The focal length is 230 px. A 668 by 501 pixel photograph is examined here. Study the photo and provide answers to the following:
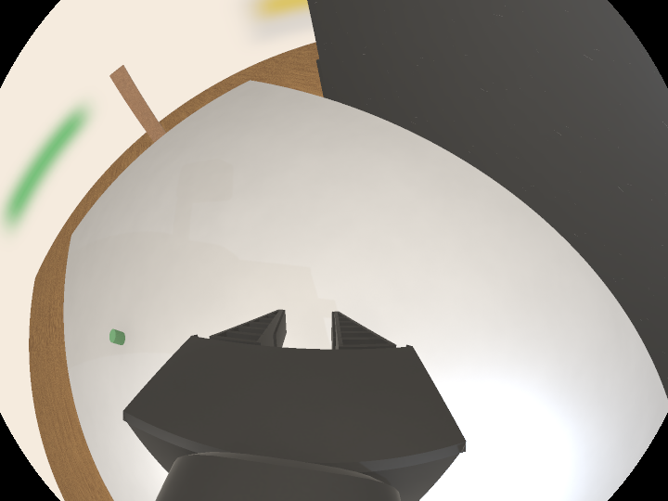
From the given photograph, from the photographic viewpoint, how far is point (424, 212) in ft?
0.620

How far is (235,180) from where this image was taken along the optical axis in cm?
24.6

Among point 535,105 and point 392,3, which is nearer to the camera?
point 535,105

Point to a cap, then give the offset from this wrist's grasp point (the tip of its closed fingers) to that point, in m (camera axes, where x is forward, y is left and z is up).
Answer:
(117, 337), offset (0.022, 0.218, -0.049)

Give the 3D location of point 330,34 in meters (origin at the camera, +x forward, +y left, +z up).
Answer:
(0.425, 0.009, 0.574)

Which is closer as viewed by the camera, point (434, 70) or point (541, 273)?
point (541, 273)

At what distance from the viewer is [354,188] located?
0.212m

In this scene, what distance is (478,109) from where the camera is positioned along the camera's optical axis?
32.8 cm

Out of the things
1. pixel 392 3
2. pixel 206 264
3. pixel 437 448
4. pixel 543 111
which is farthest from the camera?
pixel 392 3

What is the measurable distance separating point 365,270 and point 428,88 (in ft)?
1.485

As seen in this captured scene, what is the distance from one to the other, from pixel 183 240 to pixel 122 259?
0.130 m

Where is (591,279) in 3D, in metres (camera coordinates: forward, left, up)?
(0.127, -0.261, -0.030)

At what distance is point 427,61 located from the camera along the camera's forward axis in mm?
328

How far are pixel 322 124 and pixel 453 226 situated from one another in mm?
211

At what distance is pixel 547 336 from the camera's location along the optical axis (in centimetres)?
12.0

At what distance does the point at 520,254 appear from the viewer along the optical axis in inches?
6.15

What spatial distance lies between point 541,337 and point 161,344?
12.96 inches

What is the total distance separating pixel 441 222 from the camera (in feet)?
0.598
